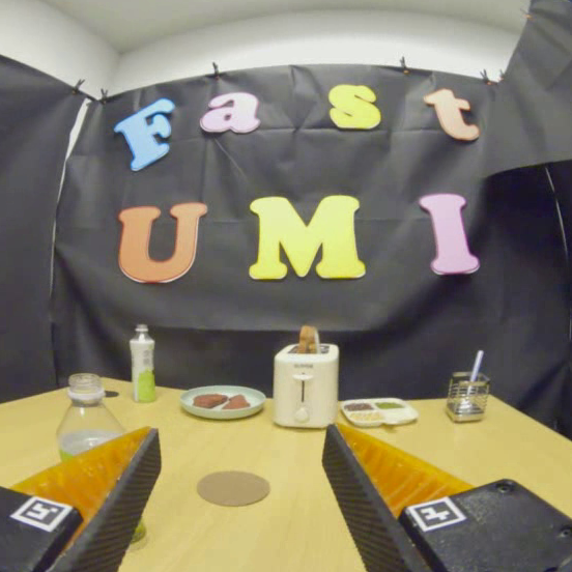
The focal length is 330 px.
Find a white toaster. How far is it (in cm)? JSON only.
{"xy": [306, 385], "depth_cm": 60.6}
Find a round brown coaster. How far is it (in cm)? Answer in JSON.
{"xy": [233, 488], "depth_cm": 36.7}
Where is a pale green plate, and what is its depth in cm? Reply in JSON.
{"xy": [223, 401], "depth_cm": 76.5}
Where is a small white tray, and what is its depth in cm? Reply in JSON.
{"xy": [378, 411], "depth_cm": 63.6}
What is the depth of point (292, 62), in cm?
101.0
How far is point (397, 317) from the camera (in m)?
0.883
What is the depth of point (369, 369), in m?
0.894
